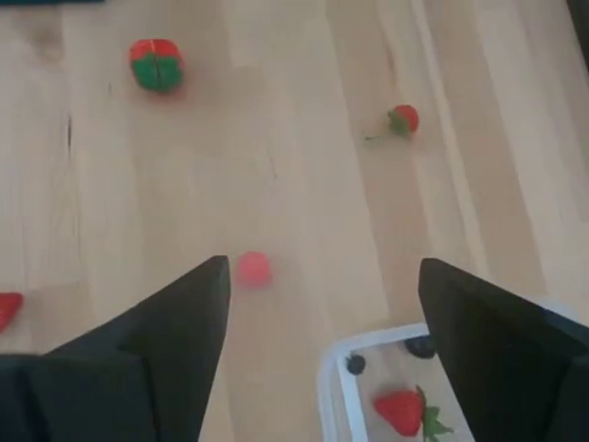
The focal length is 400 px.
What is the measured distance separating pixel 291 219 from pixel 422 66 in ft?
0.646

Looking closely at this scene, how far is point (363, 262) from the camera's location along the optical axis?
13.47 inches

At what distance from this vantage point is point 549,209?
37.3 cm

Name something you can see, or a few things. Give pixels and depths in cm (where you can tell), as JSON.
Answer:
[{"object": "clear tupperware", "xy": [350, 346]}, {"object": "strawberry", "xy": [399, 411], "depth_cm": 31.2}]

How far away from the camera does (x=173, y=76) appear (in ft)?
1.075

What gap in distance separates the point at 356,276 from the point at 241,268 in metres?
0.099

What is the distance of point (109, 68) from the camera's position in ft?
1.128

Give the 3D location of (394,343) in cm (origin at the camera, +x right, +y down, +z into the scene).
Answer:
(8.4, 10.2, 33.3)

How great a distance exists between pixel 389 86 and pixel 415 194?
10.5 cm

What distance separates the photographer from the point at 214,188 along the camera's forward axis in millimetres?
337

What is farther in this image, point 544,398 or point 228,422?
point 228,422

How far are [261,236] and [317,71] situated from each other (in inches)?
6.38

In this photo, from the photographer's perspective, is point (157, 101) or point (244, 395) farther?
point (157, 101)

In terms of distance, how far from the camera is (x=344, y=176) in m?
0.353

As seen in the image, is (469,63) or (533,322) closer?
(533,322)

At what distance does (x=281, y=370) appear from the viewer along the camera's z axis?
0.319m

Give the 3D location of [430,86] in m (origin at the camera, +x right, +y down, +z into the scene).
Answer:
(0.129, -0.128, 0.379)

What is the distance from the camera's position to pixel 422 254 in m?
0.350
